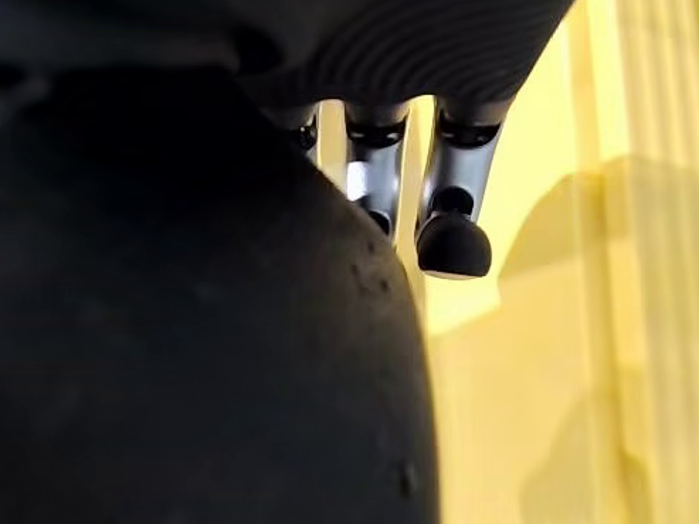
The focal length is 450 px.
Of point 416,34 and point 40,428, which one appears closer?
point 40,428

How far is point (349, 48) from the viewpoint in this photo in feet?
0.224

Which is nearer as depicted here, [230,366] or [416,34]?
[230,366]

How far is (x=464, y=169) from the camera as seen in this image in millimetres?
121

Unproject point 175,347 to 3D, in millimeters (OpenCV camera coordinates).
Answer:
(-17, 8, 43)

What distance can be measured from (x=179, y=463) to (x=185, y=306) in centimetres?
1.5

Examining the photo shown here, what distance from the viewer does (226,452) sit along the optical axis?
0.041 m

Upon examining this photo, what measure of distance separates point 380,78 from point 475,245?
5.3 centimetres

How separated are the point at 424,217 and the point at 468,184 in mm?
14

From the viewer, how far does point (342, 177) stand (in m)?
0.144

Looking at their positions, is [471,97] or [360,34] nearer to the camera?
[360,34]

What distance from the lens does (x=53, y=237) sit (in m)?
0.043

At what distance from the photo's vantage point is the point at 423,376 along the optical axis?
0.072 metres

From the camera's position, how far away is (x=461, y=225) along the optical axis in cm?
11.8

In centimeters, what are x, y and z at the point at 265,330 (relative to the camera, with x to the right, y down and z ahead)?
(-0.9, 0.8, 4.9)

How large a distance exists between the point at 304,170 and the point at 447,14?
0.028m

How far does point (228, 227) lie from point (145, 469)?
0.086ft

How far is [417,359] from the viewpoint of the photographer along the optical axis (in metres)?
0.066

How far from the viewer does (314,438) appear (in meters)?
0.046

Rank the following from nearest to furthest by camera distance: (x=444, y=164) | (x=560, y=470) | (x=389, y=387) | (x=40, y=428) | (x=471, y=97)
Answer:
(x=40, y=428), (x=389, y=387), (x=471, y=97), (x=444, y=164), (x=560, y=470)

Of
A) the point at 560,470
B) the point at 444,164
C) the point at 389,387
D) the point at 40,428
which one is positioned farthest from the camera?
the point at 560,470

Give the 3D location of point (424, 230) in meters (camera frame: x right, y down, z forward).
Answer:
(0.020, -0.008, 0.122)
